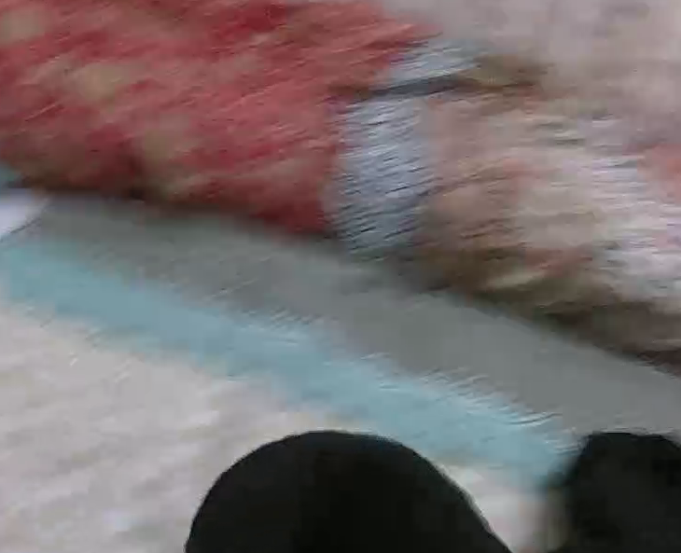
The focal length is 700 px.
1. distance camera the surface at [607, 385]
0.591 metres or so.
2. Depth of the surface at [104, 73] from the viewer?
Around 0.659 metres.
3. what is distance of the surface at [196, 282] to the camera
Approximately 0.538 metres.
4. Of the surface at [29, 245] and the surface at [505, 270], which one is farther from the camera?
The farther one is the surface at [505, 270].
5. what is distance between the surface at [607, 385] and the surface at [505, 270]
Close to 0.139 metres.
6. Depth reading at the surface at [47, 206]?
0.595 metres, roughly.
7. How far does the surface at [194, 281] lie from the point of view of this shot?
Looks like 0.538 metres.
